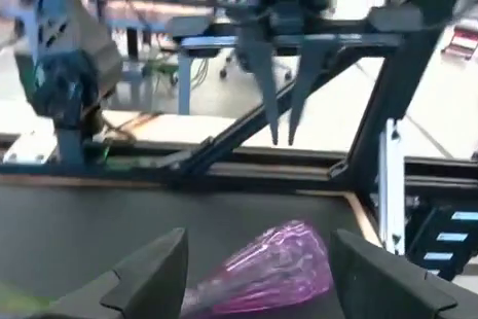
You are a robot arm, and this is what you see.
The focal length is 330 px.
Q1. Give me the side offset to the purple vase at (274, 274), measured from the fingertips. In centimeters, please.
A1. Right: 2.5 cm.

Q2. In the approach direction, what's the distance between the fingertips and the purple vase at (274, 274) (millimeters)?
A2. 140 mm.

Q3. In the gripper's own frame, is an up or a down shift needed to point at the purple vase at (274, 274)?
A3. Down.

